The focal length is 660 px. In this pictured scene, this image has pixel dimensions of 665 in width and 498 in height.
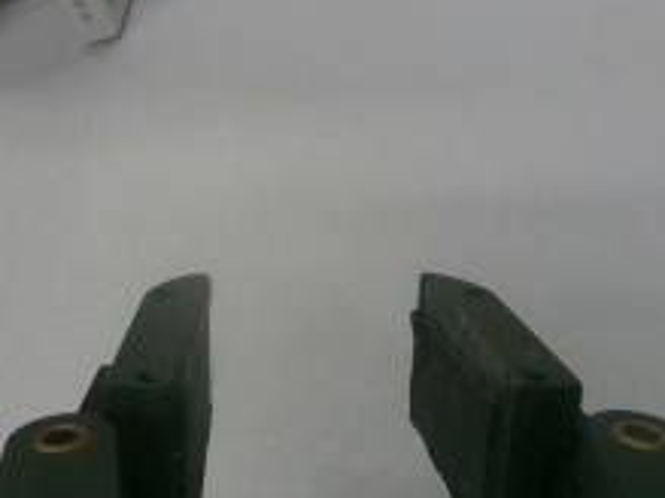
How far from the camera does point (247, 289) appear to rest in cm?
18.1

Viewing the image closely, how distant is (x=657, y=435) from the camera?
73mm

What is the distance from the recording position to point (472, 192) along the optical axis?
18.5 centimetres

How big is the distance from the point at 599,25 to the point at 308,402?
0.145 meters

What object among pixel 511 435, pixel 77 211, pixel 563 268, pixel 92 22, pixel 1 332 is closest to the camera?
pixel 511 435

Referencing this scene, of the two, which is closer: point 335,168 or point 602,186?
point 602,186

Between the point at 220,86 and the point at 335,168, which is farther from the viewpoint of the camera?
the point at 220,86

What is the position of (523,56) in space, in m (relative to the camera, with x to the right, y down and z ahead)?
(0.057, -0.058, 0.211)

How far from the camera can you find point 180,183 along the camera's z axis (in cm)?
21.1

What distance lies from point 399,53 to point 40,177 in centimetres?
13.1

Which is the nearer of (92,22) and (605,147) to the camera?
(605,147)

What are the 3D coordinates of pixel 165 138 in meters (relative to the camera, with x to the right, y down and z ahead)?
(-0.058, -0.038, 0.225)

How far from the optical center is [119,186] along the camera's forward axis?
0.216 m

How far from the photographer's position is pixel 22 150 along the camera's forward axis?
0.786 feet

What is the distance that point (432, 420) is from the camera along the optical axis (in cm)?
9.5

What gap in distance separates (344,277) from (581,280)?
0.057 m

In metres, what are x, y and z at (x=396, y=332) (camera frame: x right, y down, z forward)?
(0.015, 0.021, 0.164)

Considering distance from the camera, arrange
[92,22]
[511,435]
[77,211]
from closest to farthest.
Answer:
[511,435]
[77,211]
[92,22]

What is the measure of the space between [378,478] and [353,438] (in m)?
0.011

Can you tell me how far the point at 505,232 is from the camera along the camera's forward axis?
175 mm

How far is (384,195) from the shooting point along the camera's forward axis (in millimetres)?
190

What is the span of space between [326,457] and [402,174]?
0.084 m

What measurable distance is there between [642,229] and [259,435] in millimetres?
104
